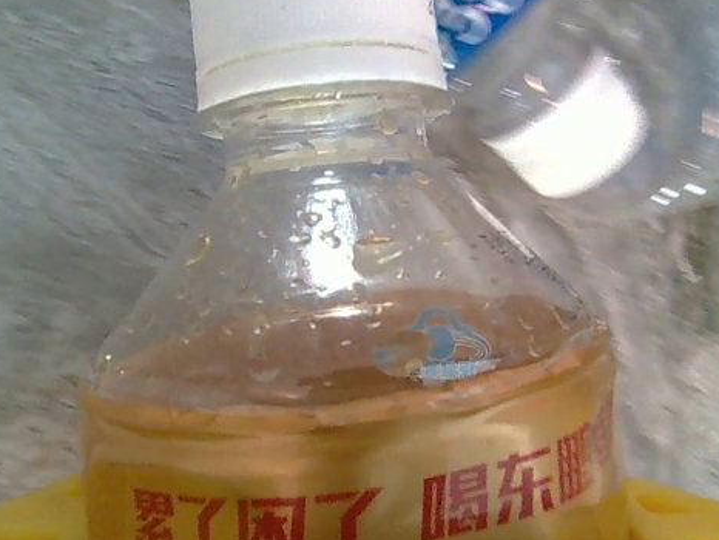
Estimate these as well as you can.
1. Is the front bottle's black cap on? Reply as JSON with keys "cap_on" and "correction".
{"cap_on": true, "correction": "The cap is white, not black."}
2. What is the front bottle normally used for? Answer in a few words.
Holding a drink
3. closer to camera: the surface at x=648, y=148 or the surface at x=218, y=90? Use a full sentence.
Between the surface at x=648, y=148 and the surface at x=218, y=90, the one more in the foreground is the surface at x=218, y=90.
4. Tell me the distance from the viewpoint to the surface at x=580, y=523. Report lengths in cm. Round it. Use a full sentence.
The picture puts the surface at x=580, y=523 at a depth of 6cm.
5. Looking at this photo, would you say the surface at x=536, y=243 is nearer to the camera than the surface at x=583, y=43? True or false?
false
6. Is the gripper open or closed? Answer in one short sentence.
The gripper is open, with its yellow fingers apart on either side of the bottle.
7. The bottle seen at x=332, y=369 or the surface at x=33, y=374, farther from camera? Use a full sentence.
When the bottle seen at x=332, y=369 and the surface at x=33, y=374 are compared by camera distance, the farther is the surface at x=33, y=374.
